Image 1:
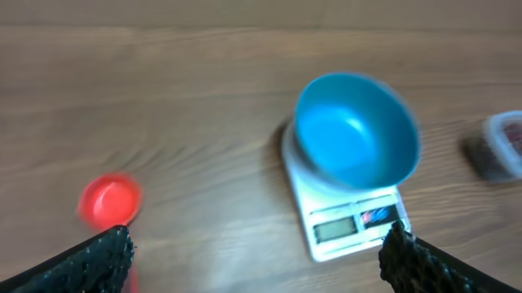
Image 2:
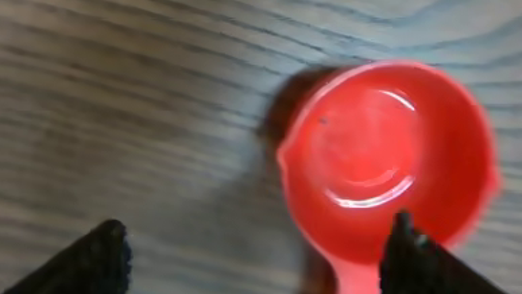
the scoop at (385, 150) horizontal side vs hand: right
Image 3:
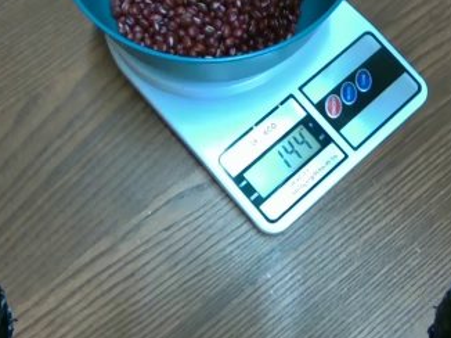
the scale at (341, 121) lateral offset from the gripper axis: 7.3 cm to the right
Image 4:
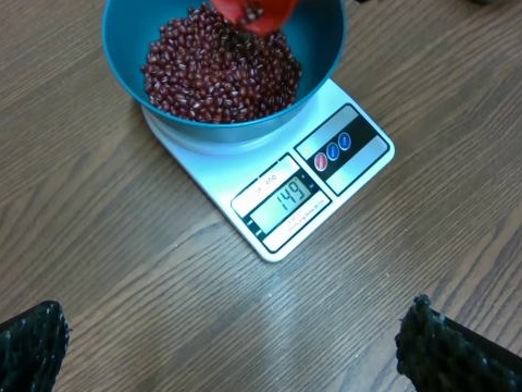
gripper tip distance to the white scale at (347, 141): 24.3 cm
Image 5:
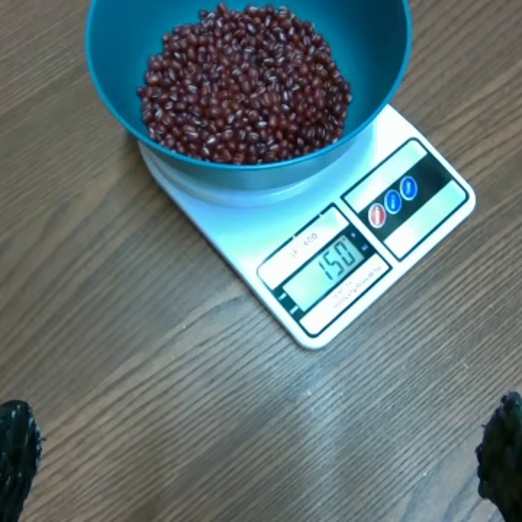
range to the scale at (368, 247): 29.4 cm
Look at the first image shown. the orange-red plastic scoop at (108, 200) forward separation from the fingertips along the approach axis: 18.6 cm
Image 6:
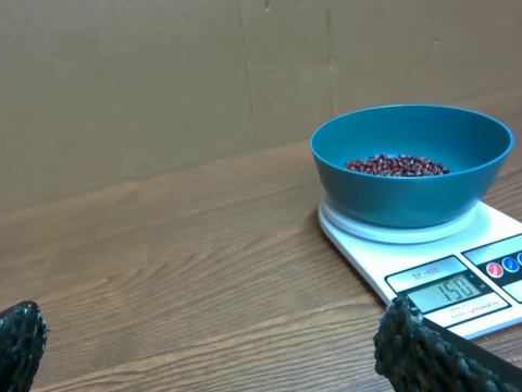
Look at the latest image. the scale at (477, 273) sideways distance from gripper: 20.9 cm to the right
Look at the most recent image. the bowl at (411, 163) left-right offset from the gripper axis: 20.9 cm to the right
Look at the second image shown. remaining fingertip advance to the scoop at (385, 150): 5.6 cm
